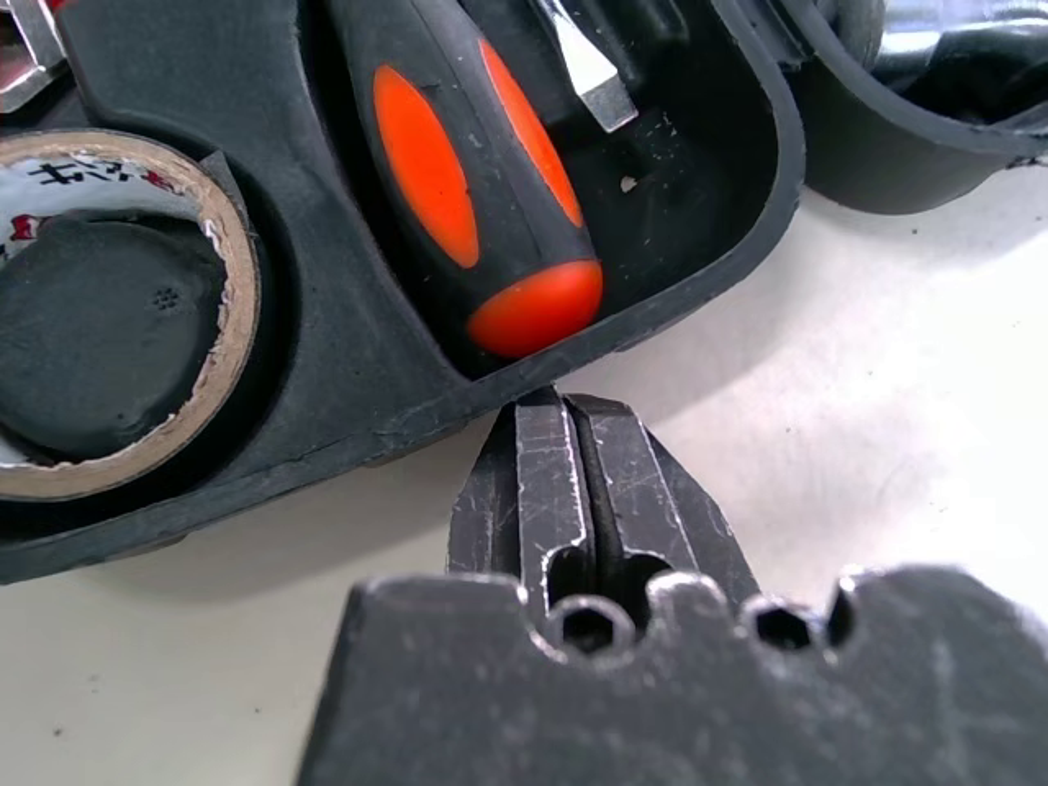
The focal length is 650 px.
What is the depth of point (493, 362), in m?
0.10
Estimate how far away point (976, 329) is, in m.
0.12
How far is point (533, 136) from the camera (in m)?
0.10
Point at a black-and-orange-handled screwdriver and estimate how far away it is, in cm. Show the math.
Location: (470, 167)
Opposite edges: (389, 191), (547, 137)
Size in pixels = sqrt((547 - 389)^2 + (191 - 137)^2) = 167 px
True size ≈ 2.6 cm
Depth = focal length * true size / size in pixels = 650 * 2.6 / 167 = 10.1 cm
